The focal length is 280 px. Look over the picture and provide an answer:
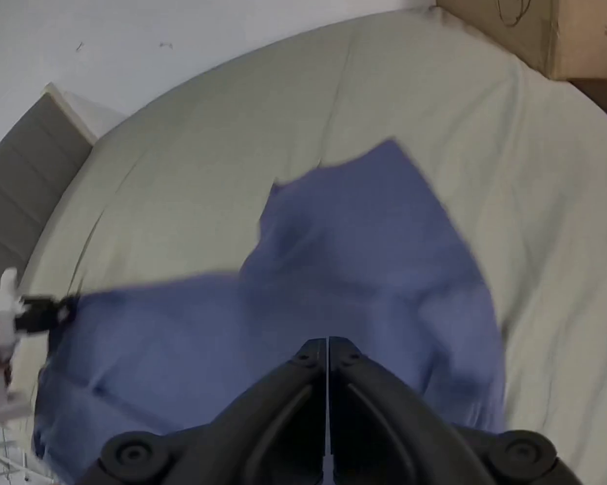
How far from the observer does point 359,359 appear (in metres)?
0.086

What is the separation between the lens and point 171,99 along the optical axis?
787mm

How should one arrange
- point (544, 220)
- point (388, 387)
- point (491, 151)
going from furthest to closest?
point (491, 151) > point (544, 220) > point (388, 387)

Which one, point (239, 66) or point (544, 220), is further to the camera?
point (239, 66)

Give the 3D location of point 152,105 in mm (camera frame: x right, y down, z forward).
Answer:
(-571, -497, 855)

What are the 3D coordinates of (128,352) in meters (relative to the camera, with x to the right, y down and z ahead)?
(-0.217, 0.138, 0.285)

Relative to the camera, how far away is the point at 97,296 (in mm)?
359

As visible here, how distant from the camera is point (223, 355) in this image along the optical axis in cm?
24.5

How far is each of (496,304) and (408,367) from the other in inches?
3.45

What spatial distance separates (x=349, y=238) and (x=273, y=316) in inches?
3.99

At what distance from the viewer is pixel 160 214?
1.339ft

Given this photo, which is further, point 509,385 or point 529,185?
point 529,185

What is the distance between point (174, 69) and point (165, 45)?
0.336 ft

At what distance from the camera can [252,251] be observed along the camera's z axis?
0.966 ft

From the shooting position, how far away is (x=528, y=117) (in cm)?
26.1

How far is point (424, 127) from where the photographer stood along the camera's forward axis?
0.310 meters

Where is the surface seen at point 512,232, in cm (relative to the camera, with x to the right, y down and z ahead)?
(19.0, -0.7, 20.5)

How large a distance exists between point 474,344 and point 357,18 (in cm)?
93.6

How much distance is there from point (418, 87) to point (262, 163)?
270 mm

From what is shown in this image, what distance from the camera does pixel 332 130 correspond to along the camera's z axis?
36.5 cm

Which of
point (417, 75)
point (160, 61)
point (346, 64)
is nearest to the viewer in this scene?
point (417, 75)

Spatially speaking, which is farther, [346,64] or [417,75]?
[346,64]

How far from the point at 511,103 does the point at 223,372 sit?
488 mm
